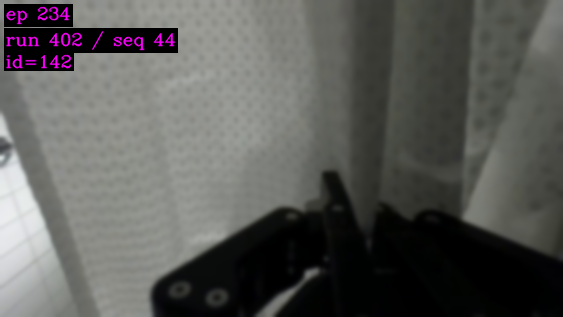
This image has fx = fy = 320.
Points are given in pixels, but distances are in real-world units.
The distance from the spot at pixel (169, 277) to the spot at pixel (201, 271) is 0.3 inches.
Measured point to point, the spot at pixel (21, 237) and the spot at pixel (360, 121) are 44.3 inches apart.
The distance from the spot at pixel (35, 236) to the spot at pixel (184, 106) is 40.6 inches.
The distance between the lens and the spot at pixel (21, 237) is 36.1 inches.
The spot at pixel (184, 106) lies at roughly 8.8 inches from the camera.
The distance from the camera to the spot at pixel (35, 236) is 37.9 inches.
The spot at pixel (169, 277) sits 3.4 inches from the camera.
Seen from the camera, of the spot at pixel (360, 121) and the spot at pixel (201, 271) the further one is the spot at pixel (360, 121).
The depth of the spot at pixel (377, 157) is 5.5 inches.
